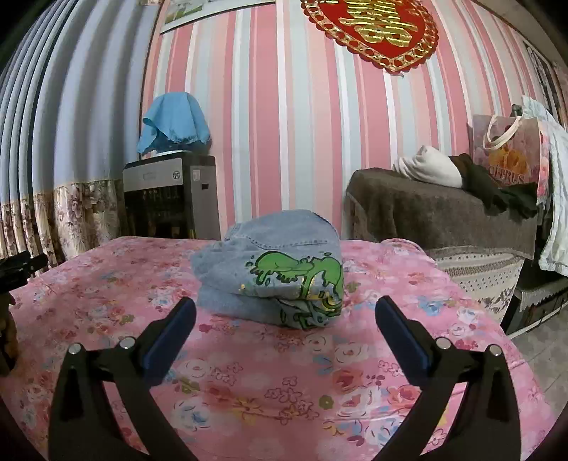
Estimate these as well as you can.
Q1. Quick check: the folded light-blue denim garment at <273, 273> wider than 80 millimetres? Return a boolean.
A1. true

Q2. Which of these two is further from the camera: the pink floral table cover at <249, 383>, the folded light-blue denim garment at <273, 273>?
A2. folded light-blue denim garment

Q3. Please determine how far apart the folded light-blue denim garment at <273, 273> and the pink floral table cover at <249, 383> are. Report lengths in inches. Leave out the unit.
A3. 5

